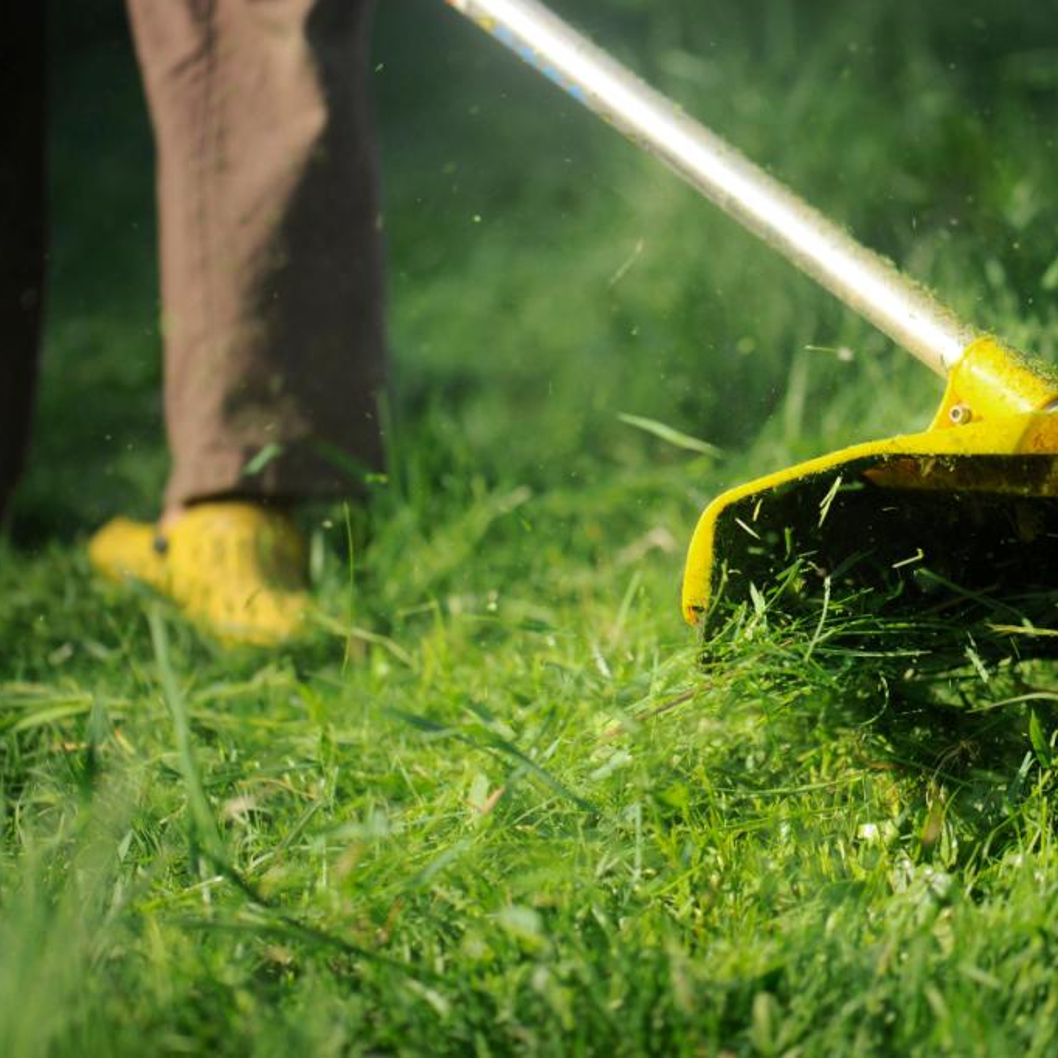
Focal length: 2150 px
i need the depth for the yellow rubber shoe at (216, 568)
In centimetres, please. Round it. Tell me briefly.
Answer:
Depth: 155 centimeters.
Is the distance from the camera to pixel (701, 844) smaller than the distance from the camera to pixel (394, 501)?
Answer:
Yep.
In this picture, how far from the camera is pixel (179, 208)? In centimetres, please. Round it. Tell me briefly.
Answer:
Maybe 158 centimeters.
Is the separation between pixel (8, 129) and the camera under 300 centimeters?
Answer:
Yep.
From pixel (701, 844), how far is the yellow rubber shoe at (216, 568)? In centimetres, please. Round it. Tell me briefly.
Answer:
57 centimeters
